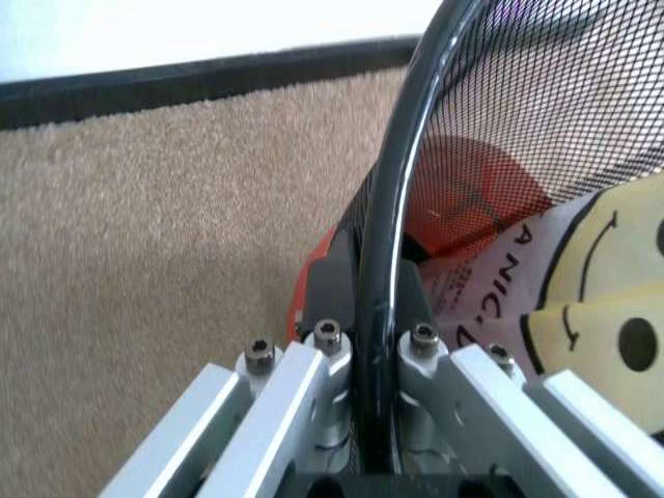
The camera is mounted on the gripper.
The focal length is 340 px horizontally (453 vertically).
- Let me know the depth of the spot at pixel (192, 249). (Unit: inches) A rough figure will do.
- It's about 15 in away.
- How far away does the spot at pixel (319, 225) sit from the point where this was shot in inches? A rough figure will do.
- It's about 17 in away.
- Depth to the spot at pixel (187, 132), please. (Unit: inches) A rough figure will do.
- Roughly 15 in.
- Estimate, in the real 3D scene, the distance from the spot at pixel (161, 117) to the spot at pixel (192, 249). (Unit: inches) A rough figure will do.
- My estimate is 5 in.
- How far into the scene is the spot at pixel (109, 370), counting from the camera in inches? A rough figure will do.
- Roughly 13 in from the viewpoint.
- Which sits further from the lens, the spot at pixel (80, 76) or the spot at pixel (161, 117)?
- The farther one is the spot at pixel (161, 117).
